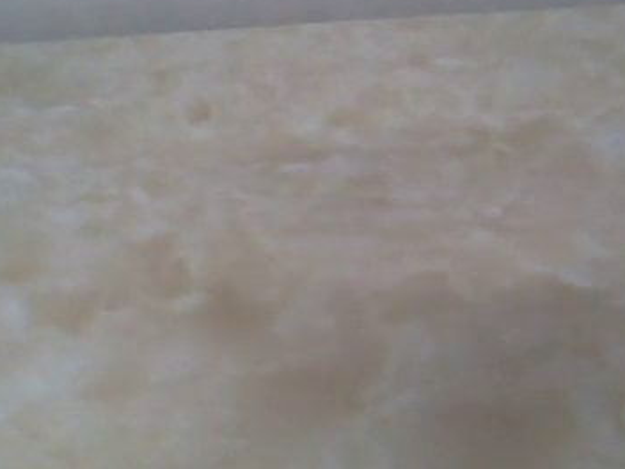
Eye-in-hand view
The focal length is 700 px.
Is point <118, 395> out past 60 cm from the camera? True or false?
false
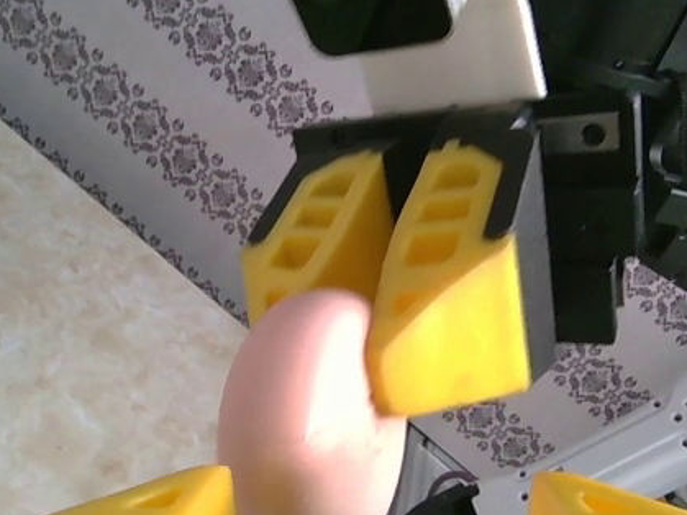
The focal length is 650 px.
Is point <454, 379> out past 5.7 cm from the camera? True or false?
true
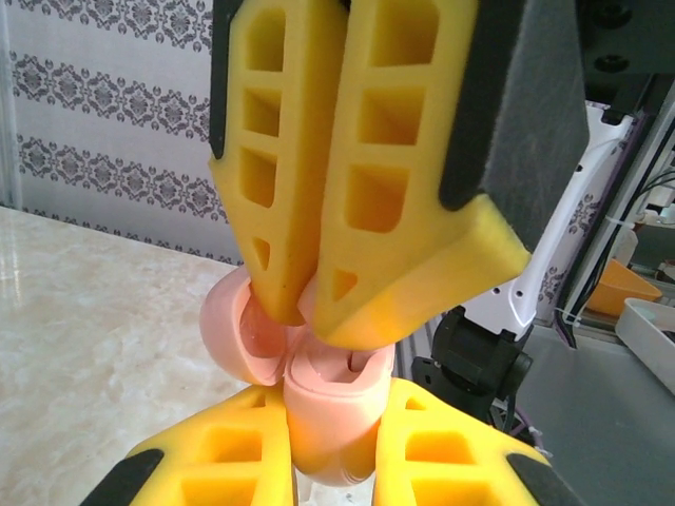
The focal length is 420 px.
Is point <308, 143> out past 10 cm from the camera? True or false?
false
